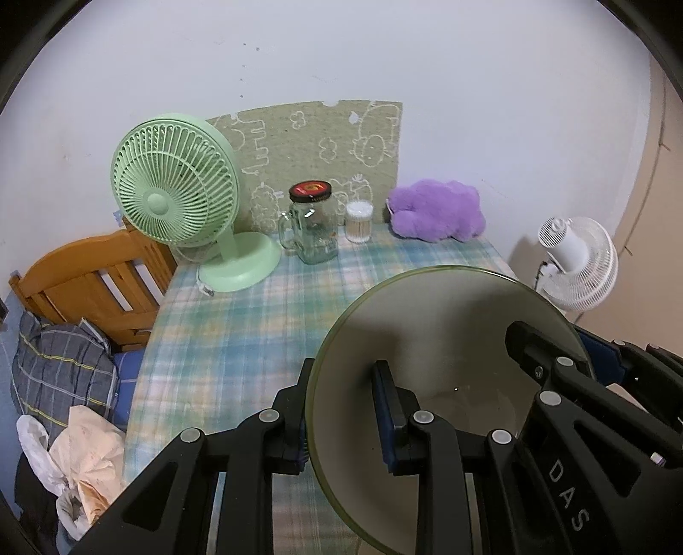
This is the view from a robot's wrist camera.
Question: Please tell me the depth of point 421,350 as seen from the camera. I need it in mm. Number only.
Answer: 130

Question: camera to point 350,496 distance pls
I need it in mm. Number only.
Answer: 70

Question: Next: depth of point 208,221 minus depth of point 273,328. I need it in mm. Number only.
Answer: -76

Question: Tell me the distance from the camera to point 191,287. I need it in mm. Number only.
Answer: 452

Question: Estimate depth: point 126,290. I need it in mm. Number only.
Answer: 572

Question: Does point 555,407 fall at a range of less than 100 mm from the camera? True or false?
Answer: true

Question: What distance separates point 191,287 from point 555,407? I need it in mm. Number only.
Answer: 541

